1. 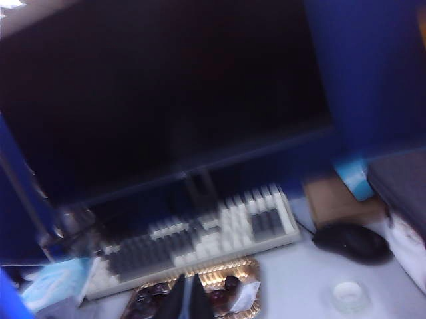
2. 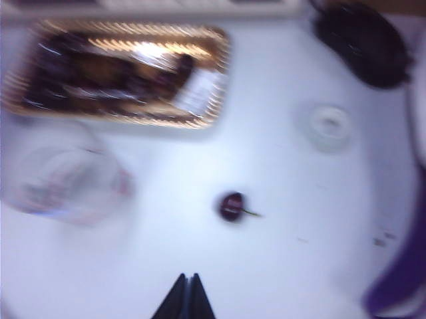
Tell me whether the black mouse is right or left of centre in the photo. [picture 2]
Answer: right
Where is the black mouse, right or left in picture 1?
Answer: right
